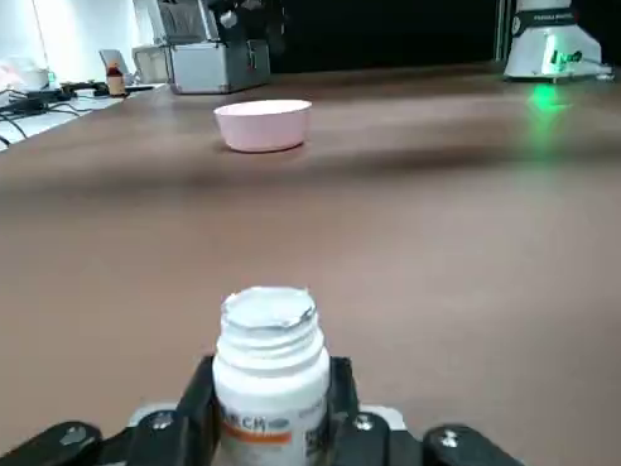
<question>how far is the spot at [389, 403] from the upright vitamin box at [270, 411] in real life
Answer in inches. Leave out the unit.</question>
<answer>2.7</answer>
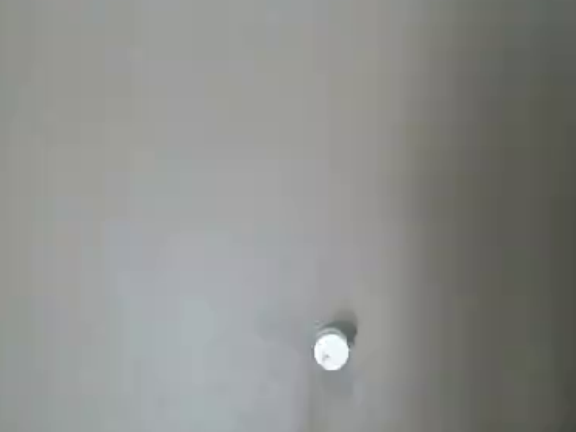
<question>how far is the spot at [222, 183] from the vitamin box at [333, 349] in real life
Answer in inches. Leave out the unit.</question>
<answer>8.0</answer>
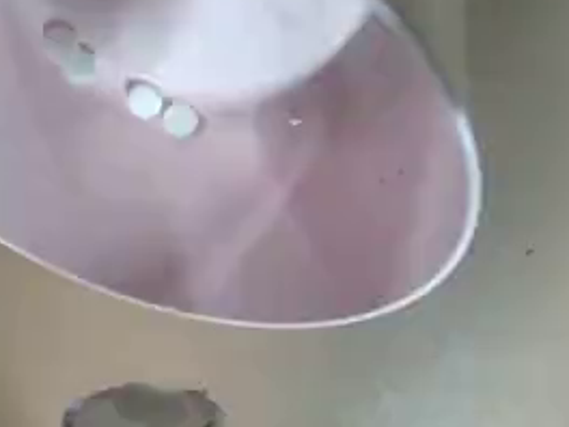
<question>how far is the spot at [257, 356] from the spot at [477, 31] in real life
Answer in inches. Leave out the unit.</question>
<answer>8.5</answer>
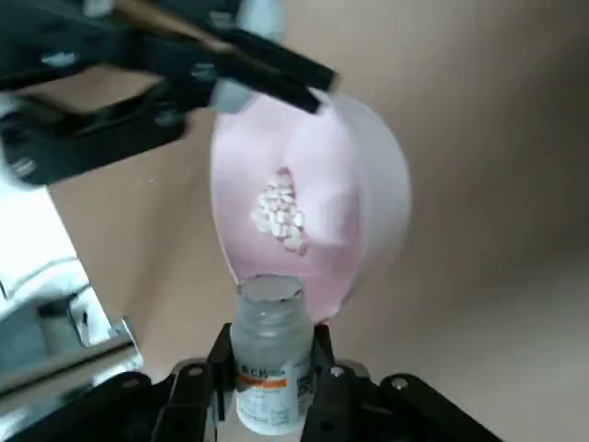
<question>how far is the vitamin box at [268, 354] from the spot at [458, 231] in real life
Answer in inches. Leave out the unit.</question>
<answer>12.3</answer>
